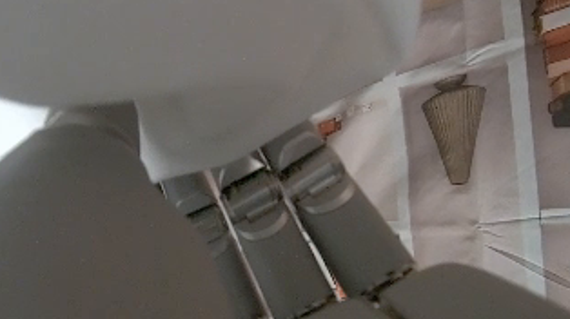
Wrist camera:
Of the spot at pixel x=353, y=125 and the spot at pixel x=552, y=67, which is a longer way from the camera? the spot at pixel x=353, y=125
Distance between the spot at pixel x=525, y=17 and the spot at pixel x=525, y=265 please 284mm
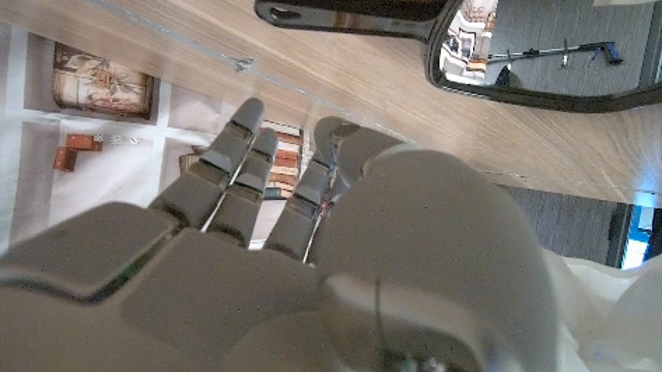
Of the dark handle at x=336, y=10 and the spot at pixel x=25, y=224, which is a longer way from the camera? the spot at pixel x=25, y=224
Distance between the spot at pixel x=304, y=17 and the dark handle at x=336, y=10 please 24mm
